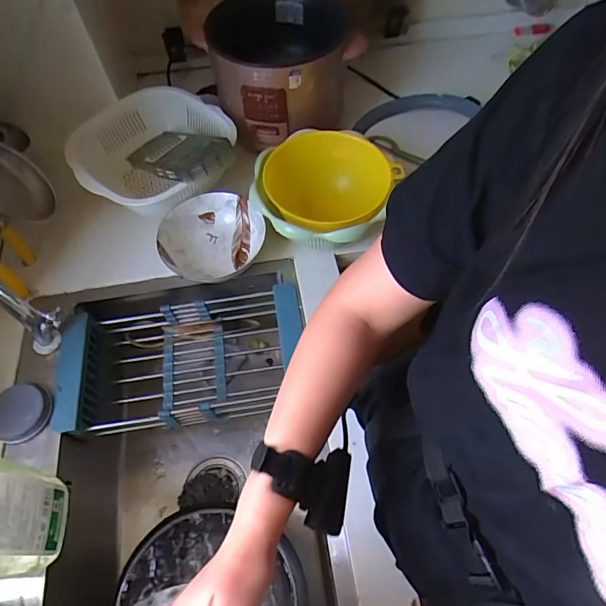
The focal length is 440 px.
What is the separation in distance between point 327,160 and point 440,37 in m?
0.595

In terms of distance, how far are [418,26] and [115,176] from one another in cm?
82.4

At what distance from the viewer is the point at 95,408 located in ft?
2.283

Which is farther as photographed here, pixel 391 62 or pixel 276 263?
pixel 391 62

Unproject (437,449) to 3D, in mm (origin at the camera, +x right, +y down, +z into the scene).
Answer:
(110, 119, 357)

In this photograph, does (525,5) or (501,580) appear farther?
(525,5)

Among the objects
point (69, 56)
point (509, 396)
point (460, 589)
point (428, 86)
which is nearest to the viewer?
point (509, 396)

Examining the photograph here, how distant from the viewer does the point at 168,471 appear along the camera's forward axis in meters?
0.775

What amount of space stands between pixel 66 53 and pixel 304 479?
27.57 inches

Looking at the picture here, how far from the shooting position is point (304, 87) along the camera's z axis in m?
0.778

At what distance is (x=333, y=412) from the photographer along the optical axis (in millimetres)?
386

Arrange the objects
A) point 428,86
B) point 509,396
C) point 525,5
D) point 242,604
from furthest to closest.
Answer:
point 428,86 → point 525,5 → point 242,604 → point 509,396

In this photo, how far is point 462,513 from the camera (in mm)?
354

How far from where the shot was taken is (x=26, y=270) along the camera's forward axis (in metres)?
0.756

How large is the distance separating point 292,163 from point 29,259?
480 mm

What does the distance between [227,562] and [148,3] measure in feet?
2.993

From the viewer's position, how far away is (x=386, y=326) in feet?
1.268

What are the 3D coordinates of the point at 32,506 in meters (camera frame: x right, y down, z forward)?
(-0.308, 0.232, 0.500)

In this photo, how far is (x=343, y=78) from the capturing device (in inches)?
32.87

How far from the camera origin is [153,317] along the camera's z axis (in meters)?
0.762

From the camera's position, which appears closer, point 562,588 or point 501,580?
point 562,588

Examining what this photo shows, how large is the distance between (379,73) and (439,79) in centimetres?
20.3

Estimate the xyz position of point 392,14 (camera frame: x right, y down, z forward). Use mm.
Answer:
(212, -685, 1039)
